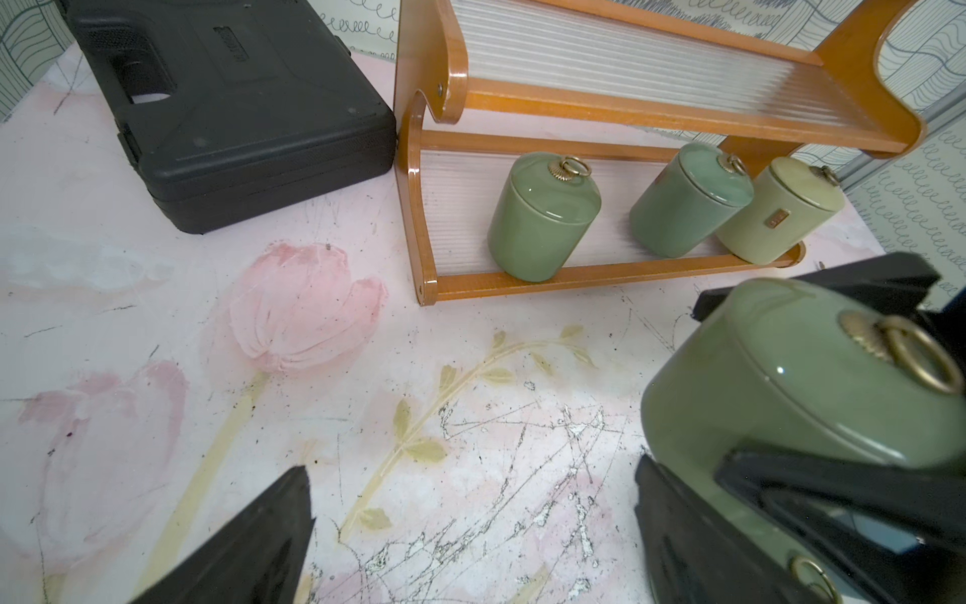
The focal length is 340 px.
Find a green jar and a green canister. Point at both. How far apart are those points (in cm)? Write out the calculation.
Green jar: at (790, 372), depth: about 10.5 cm
Green canister: at (548, 206), depth: about 24.2 cm
Offset in the image plane: about 9.3 cm
Depth offset = 24.2 - 10.5 = 13.7 cm
Straight-line distance = sqrt(offset in the image plane^2 + depth offset^2) = sqrt(9.3^2 + 13.7^2) = 16.6 cm
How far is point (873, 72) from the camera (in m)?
0.350
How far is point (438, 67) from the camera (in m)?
0.177
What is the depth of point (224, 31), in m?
0.284
